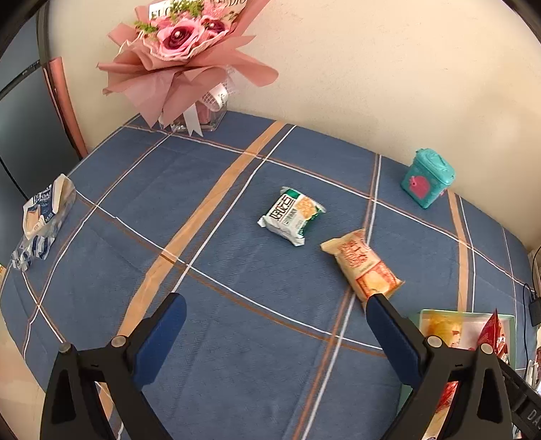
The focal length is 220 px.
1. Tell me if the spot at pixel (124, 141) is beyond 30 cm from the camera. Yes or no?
yes
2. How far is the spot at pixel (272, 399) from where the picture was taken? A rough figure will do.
I'd say 17 cm.
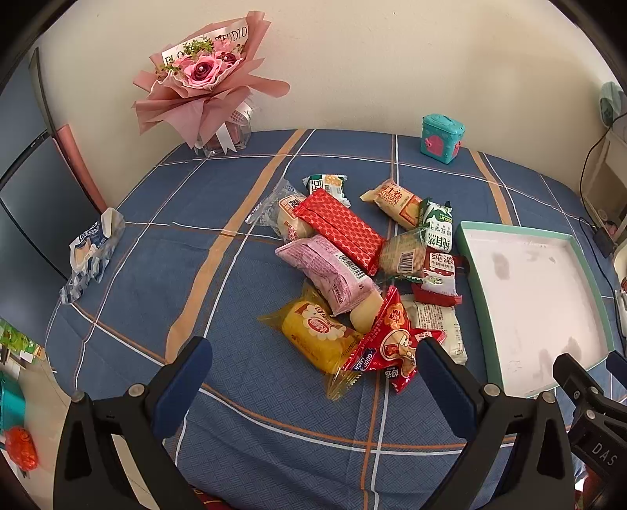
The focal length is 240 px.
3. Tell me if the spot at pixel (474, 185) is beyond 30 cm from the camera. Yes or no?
yes
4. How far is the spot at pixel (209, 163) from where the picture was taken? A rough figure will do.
I'd say 48 cm.
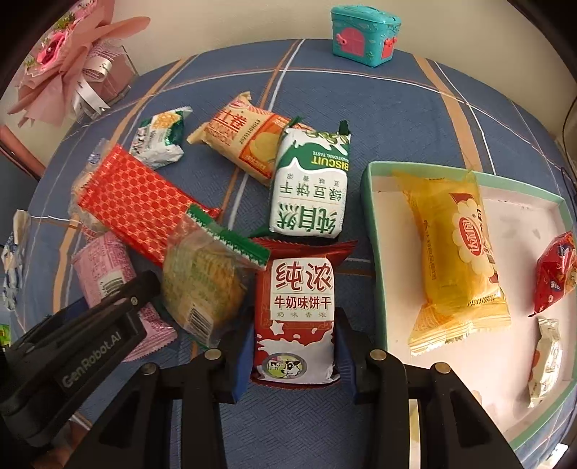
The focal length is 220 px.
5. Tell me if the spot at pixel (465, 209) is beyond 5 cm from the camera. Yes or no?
yes
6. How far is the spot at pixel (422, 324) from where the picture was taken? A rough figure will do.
I'd say 9 cm.
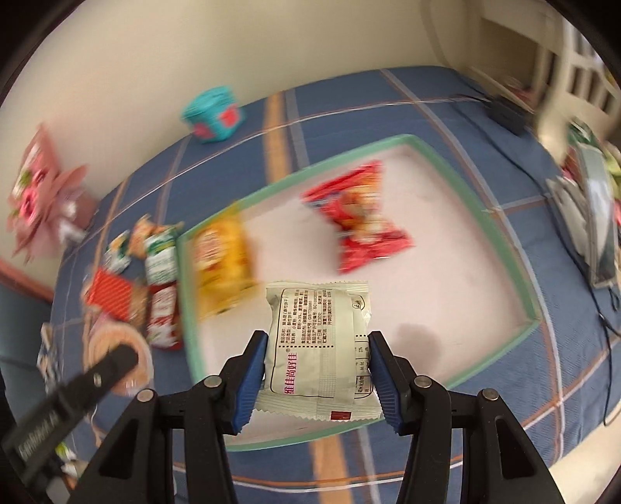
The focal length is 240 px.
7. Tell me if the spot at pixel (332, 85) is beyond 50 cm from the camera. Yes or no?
no
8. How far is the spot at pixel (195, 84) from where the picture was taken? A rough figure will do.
I'd say 34 cm.
